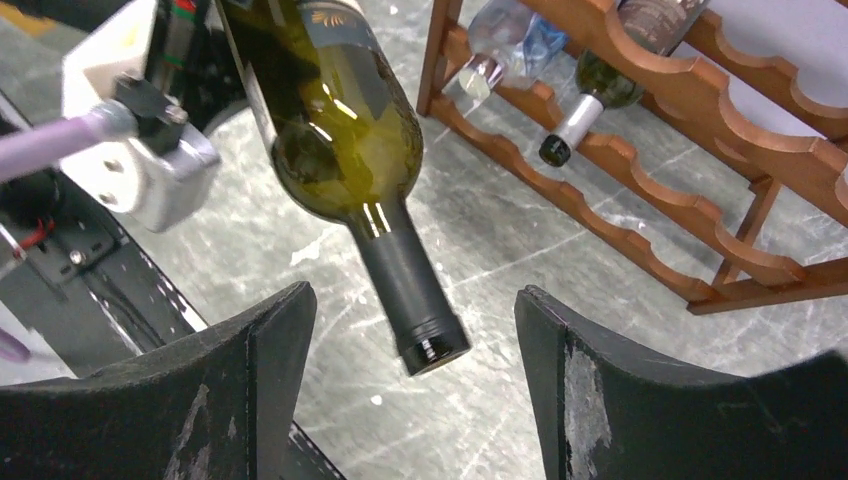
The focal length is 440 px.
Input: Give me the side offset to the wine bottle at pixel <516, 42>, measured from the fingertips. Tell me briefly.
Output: Probably 3.0 inches to the right.
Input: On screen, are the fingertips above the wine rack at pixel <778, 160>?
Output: No.
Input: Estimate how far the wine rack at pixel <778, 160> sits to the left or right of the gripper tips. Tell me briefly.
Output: 10.0 inches to the right or so.
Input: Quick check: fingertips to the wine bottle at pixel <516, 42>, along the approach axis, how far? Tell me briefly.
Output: 11.3 inches.
